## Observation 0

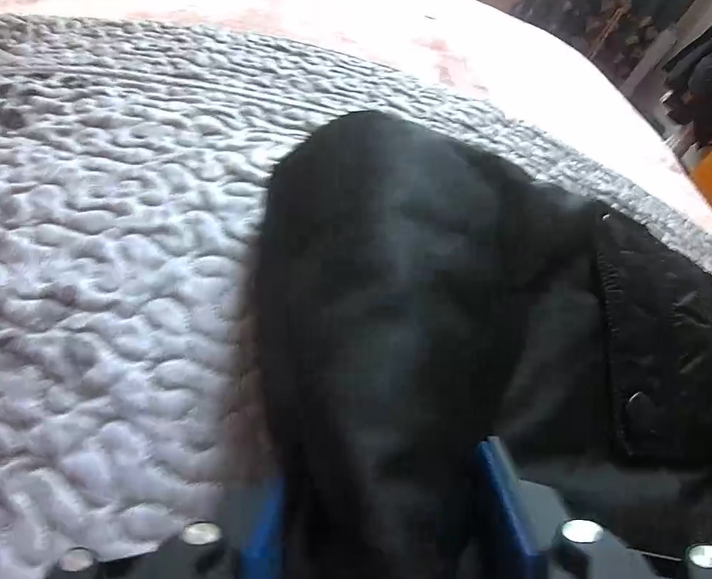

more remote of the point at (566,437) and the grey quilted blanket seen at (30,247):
the grey quilted blanket seen at (30,247)
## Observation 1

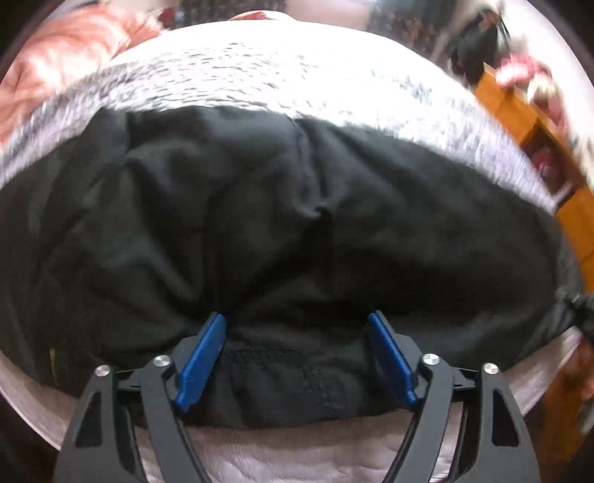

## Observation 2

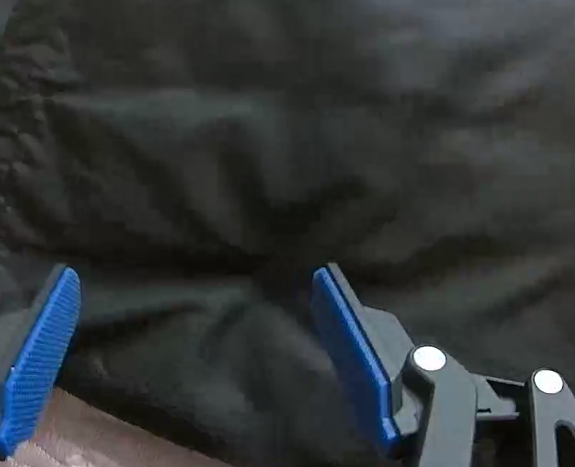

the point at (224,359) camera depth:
17 cm
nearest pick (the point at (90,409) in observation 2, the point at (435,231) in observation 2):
the point at (435,231) in observation 2
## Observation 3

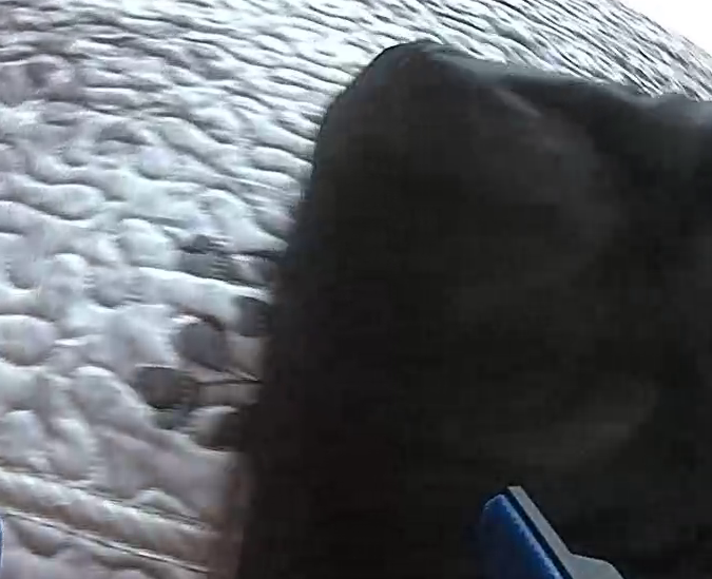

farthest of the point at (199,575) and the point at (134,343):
the point at (134,343)
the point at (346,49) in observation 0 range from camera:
45 cm
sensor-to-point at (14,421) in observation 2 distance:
6 cm
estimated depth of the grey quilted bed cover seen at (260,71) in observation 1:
25 cm
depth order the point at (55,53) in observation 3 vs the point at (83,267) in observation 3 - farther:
the point at (55,53) in observation 3
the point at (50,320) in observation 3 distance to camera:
21 cm
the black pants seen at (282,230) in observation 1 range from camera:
11 cm
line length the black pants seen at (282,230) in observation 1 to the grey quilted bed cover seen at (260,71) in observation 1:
30 cm
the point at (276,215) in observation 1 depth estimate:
12 cm
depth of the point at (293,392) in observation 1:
9 cm
